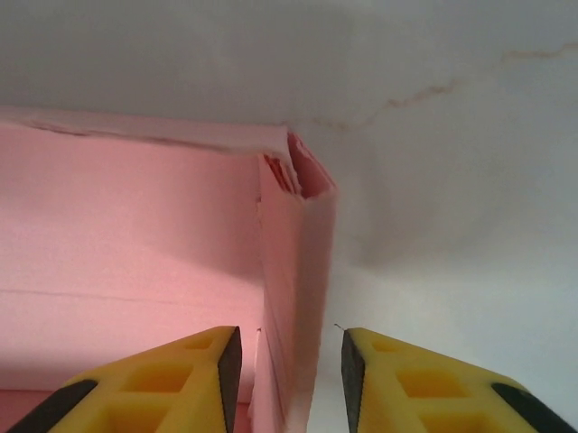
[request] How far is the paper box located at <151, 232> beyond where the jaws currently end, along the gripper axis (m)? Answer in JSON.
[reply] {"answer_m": 0.021}
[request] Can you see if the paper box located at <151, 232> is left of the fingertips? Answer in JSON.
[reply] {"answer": true}
